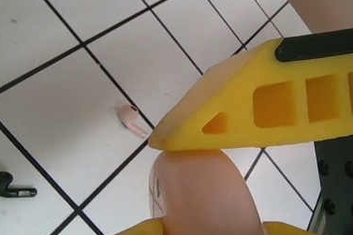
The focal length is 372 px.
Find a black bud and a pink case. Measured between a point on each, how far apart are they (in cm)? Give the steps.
Black bud: at (3, 182), depth ≈ 23.0 cm
Pink case: at (204, 198), depth ≈ 7.8 cm
Difference across the image ≈ 13.1 cm
Depth difference = 23.0 - 7.8 = 15.2 cm
Straight-line distance = √(difference across the image² + depth difference²) = √(13.1² + 15.2²) = 20.1 cm
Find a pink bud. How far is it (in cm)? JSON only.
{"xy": [130, 118], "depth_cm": 31.6}
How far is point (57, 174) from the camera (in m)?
0.263
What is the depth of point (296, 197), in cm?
42.8
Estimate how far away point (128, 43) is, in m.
0.355
